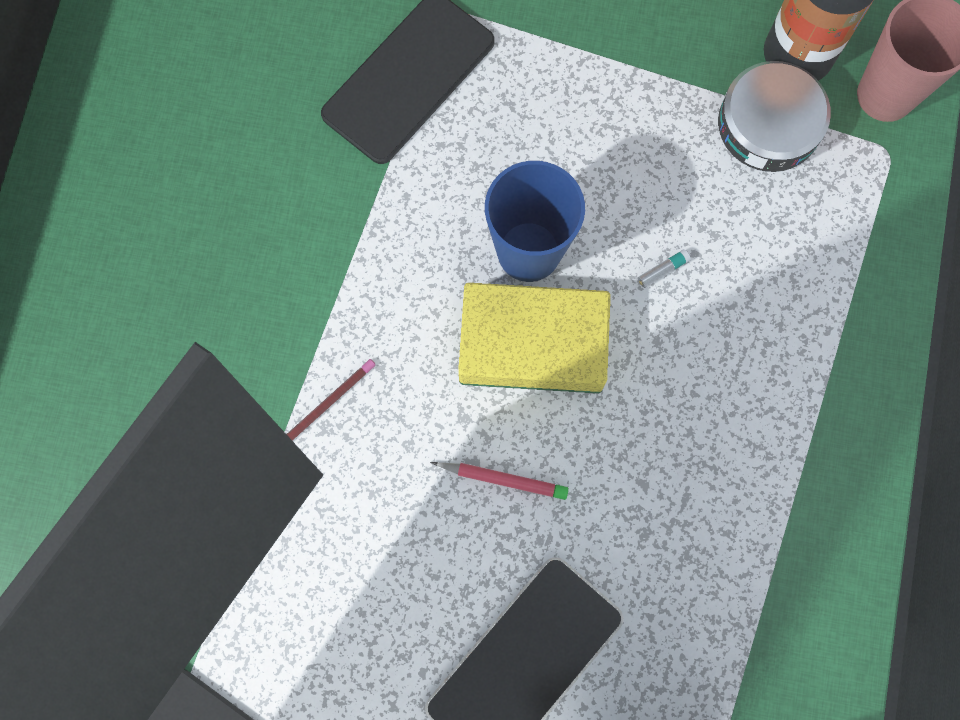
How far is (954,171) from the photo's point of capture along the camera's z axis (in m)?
1.692

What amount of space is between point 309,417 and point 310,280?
4.45 inches

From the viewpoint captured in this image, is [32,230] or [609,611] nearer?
[609,611]

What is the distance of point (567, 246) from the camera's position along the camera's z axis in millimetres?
874

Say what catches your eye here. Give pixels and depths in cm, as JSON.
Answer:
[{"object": "cup", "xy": [533, 217], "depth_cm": 95.8}, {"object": "phone", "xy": [530, 650], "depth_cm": 88.8}]

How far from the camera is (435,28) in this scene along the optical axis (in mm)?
1003

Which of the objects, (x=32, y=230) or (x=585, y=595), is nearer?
(x=585, y=595)

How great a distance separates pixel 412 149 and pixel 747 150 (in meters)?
0.270

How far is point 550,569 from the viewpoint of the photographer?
901mm

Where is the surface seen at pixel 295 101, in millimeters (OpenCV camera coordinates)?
(-153, -214, 997)

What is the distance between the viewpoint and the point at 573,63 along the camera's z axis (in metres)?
1.005

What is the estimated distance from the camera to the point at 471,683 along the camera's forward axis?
0.882 meters

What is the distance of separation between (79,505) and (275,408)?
0.494 meters

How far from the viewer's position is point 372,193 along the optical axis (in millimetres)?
979

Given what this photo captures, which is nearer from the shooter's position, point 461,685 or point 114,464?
point 114,464

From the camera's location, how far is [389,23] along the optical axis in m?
1.013

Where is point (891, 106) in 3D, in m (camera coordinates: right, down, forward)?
(0.329, -0.203, 0.961)

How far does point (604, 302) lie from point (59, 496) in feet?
1.453
